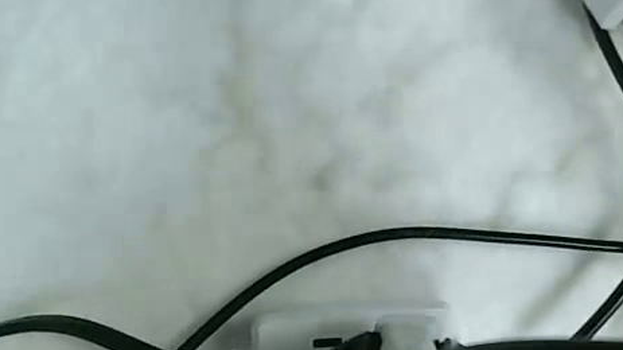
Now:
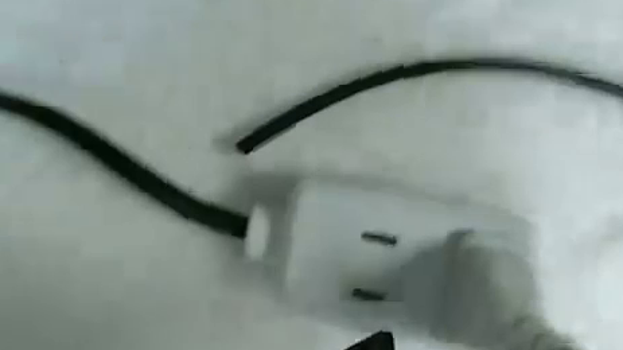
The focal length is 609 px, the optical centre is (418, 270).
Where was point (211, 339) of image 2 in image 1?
out of view
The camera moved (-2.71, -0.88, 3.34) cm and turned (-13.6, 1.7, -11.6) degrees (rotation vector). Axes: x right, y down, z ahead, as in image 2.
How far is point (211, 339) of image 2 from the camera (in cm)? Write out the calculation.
Same point in image 1: out of view, so can't triangulate
Depth by eye ≈ 13.5 cm
